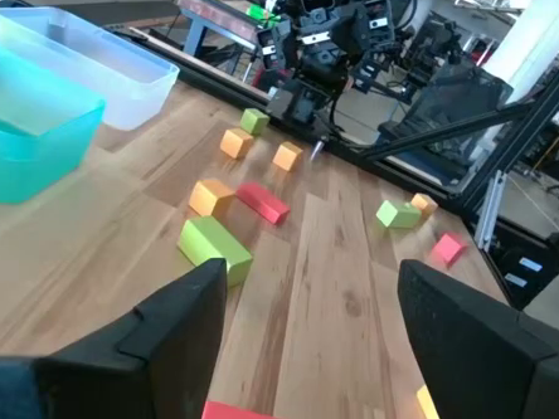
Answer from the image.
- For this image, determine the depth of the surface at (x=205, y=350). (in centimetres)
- The camera is 8.4 cm from the surface at (x=205, y=350).
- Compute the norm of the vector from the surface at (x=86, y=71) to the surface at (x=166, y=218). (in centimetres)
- The distance is about 20.3 cm.
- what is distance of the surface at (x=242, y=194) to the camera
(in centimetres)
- Around 47.5 cm.
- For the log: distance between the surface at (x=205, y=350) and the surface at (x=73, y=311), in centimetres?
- I get 21.8 cm.
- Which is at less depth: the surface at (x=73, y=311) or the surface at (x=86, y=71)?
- Closer: the surface at (x=73, y=311)
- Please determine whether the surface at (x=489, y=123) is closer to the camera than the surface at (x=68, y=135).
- No.
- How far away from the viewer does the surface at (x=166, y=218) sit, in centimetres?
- Approximately 38.6 cm.
